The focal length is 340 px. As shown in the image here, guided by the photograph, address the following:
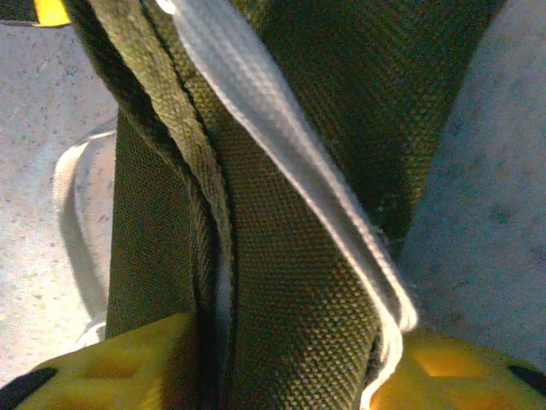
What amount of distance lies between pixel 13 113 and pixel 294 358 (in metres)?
0.234

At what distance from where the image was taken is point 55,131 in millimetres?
180

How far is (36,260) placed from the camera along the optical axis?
193mm

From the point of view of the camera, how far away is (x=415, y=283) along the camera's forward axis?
0.289 feet

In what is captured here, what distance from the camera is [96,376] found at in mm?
68

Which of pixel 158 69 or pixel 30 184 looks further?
pixel 30 184

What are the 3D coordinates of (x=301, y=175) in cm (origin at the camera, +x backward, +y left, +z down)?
(-6.4, -0.5, -0.6)

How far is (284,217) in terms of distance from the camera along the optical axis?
7.0 cm

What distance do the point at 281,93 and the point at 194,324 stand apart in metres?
0.062

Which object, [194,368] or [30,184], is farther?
[30,184]

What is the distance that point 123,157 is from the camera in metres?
0.100

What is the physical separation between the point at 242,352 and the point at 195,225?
0.033m

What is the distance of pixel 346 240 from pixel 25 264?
215 millimetres

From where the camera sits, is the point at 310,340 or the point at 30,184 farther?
the point at 30,184

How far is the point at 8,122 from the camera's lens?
0.689 ft

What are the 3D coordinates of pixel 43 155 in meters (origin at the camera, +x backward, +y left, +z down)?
(-0.187, 0.131, -0.030)

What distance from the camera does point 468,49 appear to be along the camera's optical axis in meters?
0.072
